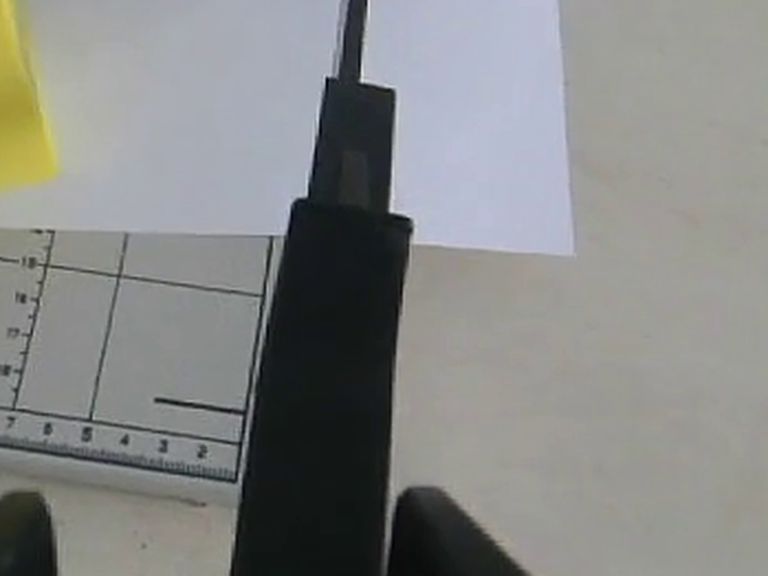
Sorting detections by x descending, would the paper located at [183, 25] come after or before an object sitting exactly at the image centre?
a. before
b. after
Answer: b
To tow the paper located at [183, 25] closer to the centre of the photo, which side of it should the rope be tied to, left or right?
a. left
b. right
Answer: b
